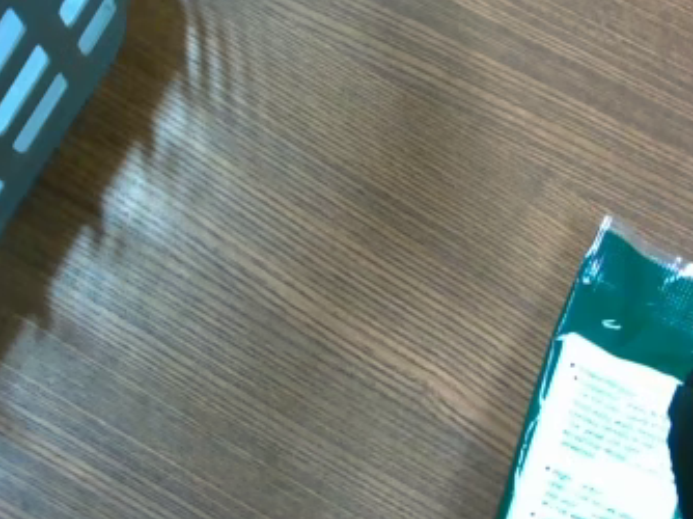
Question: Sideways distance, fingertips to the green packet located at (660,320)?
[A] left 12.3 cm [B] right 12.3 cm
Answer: [B]

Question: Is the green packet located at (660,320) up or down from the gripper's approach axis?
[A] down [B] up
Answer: [A]

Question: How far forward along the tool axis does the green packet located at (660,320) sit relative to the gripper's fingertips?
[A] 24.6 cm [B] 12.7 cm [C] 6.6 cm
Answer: [B]

